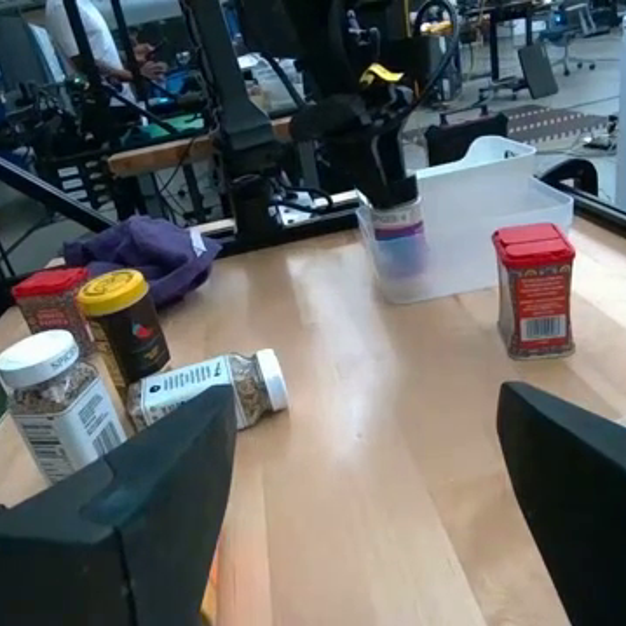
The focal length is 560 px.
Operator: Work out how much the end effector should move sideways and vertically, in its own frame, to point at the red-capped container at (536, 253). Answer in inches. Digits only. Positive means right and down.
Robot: (5.5, 1.7)
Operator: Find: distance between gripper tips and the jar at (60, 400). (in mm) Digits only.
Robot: 282
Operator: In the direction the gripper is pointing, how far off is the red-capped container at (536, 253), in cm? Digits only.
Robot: 27.7
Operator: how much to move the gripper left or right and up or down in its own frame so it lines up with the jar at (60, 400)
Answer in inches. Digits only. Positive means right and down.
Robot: (-6.4, 4.5)
